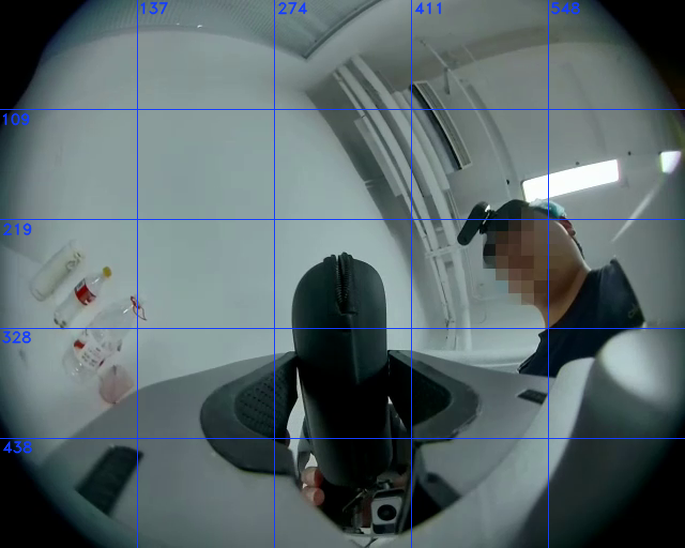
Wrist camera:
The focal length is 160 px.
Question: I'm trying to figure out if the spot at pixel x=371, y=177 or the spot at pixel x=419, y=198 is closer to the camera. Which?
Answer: The spot at pixel x=419, y=198.

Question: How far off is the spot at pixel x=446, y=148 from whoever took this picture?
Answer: 3.6 ft.

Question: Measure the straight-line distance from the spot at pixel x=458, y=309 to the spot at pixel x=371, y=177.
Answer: 6.2 ft.

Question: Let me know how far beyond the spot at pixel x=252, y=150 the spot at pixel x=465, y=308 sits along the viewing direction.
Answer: 3.2 ft.

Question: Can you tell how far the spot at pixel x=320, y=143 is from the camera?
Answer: 3.4 ft.

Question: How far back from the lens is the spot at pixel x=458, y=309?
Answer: 5.8 ft.

